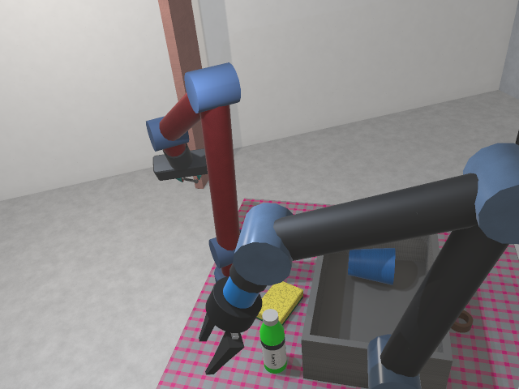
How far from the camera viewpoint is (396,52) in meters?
3.219

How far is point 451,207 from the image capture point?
1.652 feet

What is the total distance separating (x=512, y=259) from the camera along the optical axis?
112.4 cm

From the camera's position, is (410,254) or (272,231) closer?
(272,231)

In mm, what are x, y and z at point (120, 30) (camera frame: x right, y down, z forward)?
(-794, -937, 2617)

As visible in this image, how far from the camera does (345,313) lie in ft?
3.376

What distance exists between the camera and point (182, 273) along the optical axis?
7.378ft

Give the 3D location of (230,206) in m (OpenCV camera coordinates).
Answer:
(-0.061, 0.025, 0.964)

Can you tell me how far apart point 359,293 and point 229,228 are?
0.347m

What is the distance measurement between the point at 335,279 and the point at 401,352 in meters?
0.460

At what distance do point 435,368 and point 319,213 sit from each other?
16.67 inches

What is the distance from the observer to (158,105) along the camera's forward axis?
9.569 feet

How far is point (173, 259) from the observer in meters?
2.337

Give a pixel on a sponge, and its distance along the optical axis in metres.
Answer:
(281, 301), 1.045 metres

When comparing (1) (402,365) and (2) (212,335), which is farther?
(2) (212,335)

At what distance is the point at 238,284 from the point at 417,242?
619 mm

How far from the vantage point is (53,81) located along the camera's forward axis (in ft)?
8.712

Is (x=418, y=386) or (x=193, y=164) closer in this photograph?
(x=418, y=386)
